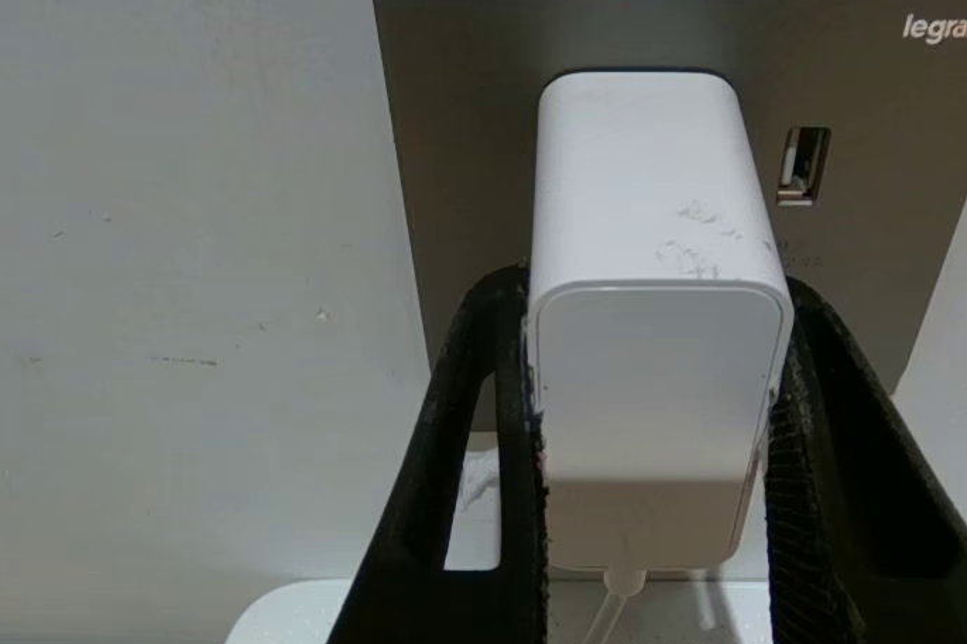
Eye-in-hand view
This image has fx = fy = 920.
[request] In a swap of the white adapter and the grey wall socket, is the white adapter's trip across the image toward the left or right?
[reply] right
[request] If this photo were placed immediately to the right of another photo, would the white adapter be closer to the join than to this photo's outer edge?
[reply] no
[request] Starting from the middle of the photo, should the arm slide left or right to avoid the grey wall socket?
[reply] left
